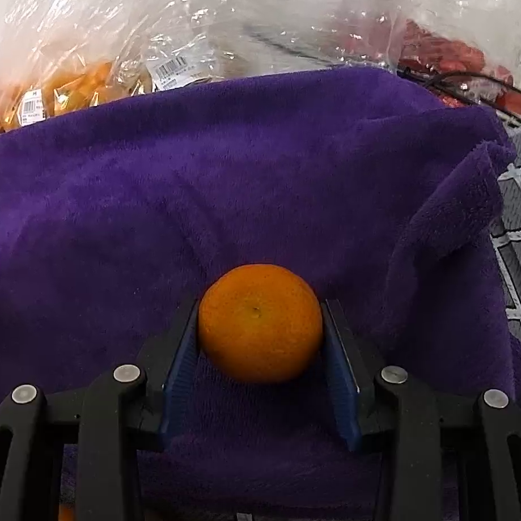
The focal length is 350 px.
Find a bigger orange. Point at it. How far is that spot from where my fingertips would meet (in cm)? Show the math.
Where the fingertips would meet: pixel (262, 317), depth ≈ 12.9 cm
Bigger orange: pixel (260, 323), depth ≈ 9.6 cm
Forward = object depth - fingertip depth = 9.6 - 12.9 = -3.3 cm
Right of the fingertips ≈ -0.1 cm
Down from the fingertips ≈ -0.8 cm
Total distance = √(forward² + right² + down²) = √((-3.3)² + (-0.1)² + (-0.8)²) = 3.4 cm
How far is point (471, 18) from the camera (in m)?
0.224
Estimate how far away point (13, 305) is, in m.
0.156
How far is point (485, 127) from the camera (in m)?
0.110
